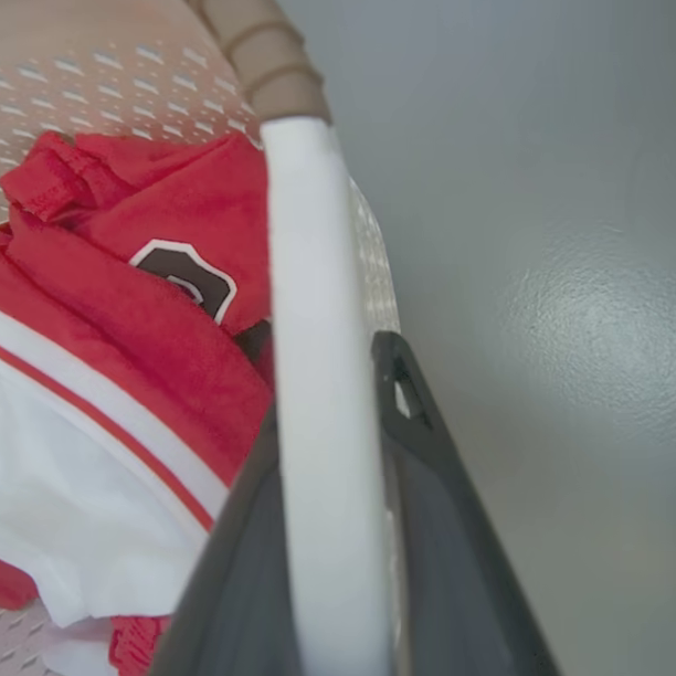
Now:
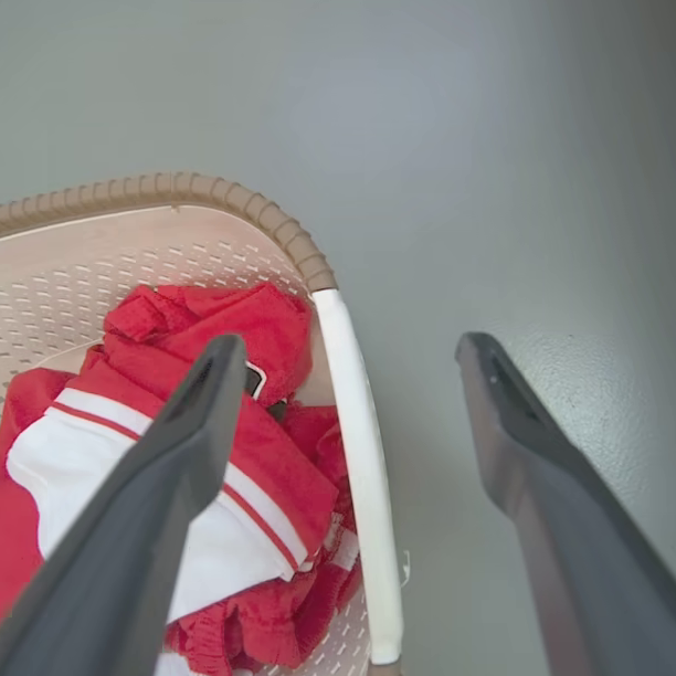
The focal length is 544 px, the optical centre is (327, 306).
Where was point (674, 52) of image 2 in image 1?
out of view
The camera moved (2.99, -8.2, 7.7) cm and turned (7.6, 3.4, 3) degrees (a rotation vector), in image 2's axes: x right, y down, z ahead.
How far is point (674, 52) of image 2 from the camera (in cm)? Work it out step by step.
In image 1: out of view, so can't triangulate
Estimated depth ≈ 28.1 cm
